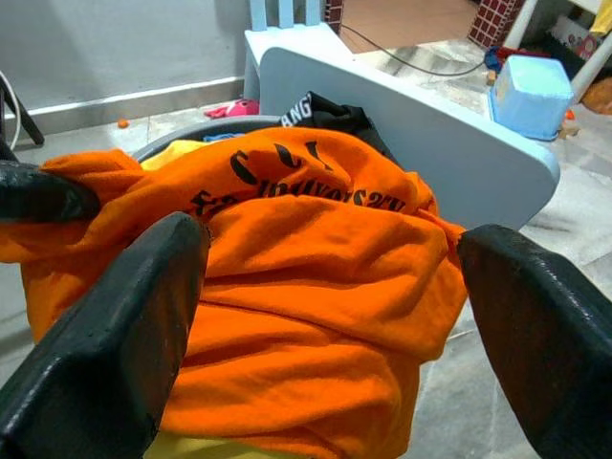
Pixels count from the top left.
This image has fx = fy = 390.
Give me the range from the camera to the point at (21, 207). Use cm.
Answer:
22.2 cm
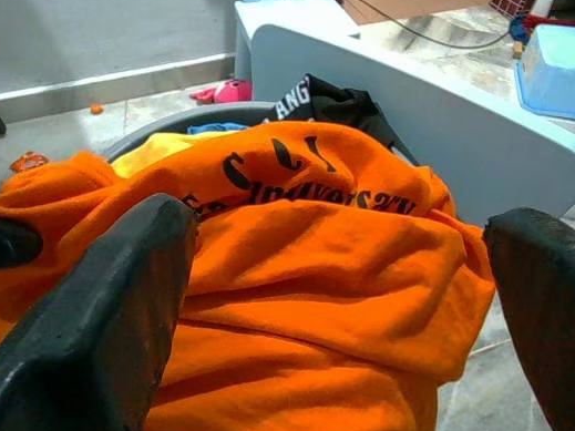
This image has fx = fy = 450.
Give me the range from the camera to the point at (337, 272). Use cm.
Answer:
24.2 cm
